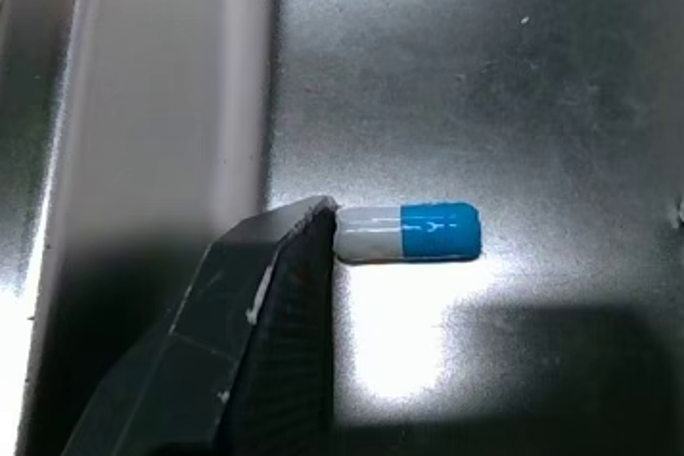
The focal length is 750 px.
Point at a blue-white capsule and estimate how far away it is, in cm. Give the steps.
Location: (437, 232)
Edges: (336, 232), (479, 232)
Size in the image = 479 - 336 = 143 px
Physical size ≈ 1.9 cm
Depth = focal length × physical size / size in the image = 750 × 1.9 / 143 = 10.0 cm
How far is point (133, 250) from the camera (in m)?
0.083
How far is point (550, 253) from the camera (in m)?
0.101
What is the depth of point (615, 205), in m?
0.103
